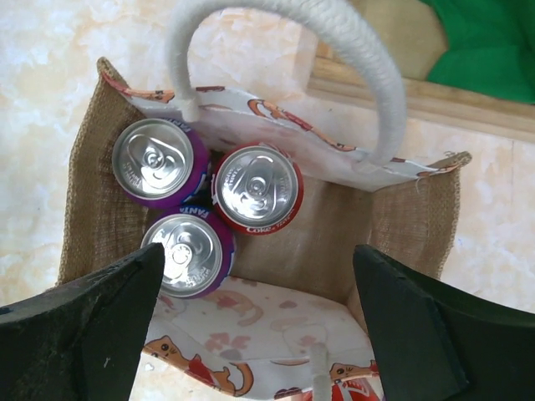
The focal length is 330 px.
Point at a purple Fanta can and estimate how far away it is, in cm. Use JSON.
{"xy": [197, 241], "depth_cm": 21.2}
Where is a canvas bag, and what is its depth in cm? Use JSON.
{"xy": [287, 313], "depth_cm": 25.9}
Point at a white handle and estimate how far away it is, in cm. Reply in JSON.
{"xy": [333, 20], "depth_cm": 7.8}
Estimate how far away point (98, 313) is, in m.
0.09
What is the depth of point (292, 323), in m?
0.24
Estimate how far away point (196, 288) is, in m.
0.21
